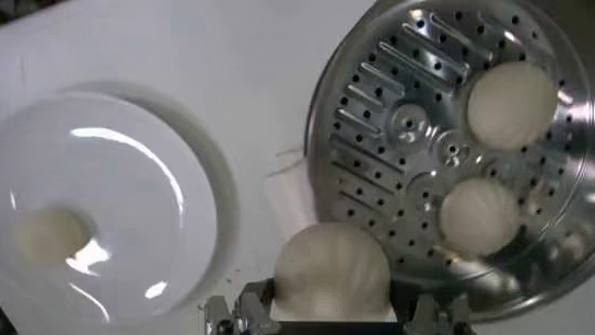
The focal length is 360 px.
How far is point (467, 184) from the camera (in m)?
0.348
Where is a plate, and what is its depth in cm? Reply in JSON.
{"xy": [85, 161], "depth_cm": 47.8}
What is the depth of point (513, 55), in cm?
33.4
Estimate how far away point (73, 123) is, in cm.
46.0
